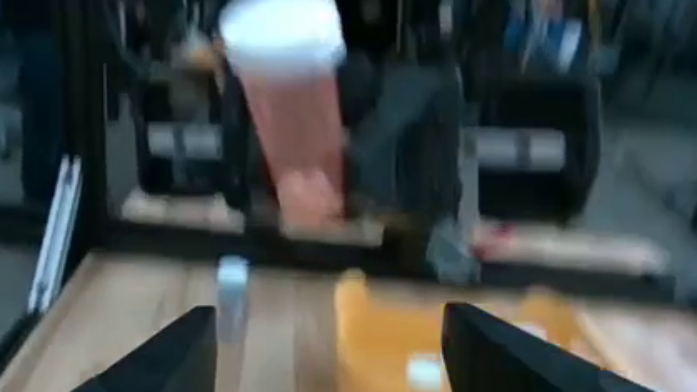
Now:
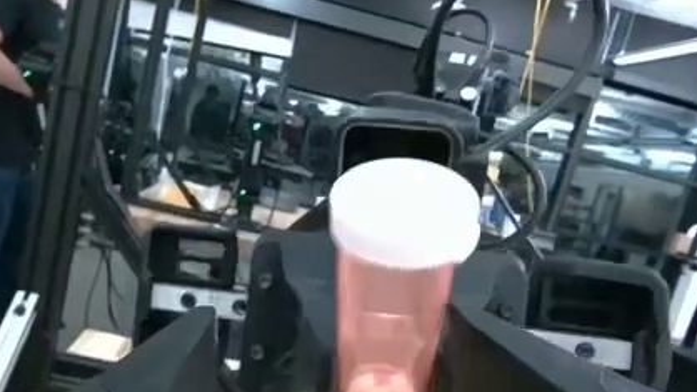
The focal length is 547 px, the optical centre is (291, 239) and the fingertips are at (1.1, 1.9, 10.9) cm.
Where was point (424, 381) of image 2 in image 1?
[337, 172]
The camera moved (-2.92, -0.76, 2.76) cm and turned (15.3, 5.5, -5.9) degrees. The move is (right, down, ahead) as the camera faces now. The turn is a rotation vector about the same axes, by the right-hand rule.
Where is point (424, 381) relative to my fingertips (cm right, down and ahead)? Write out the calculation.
Same point in image 1: (337, 172)
Lens distortion: small
Without the rotation = (337, 172) rotated by (-15.3, -5.5, 5.9) degrees = (283, 321)
Disparity in x = 283 − 424 = -141 px
Pixels from centre = 283 − 291 = -8 px
Depth = (focal length × move right − pixels from centre × move ahead) ÷ disparity = (547 × (-2.92) − (-8) × 2.76) ÷ (-141) = (-1597.24 − (-22.08)) ÷ (-141) = -1575.16 ÷ (-141) = 11.2 cm
Right of the camera = (x − centre x) × depth ÷ focal length = (424 − 291) × 11.2 ÷ 547 = 2.7 cm
Down from the camera = (y − centre y) × depth ÷ focal length = (381 − 239) × 11.2 ÷ 547 = 2.9 cm
Offset = (right, down, depth) − fingertips = (2.7, 2.9, 11.2) − (1.1, 1.9, 10.9) = (1.6, 1.0, 0.3) cm
Between the fingers? maybe
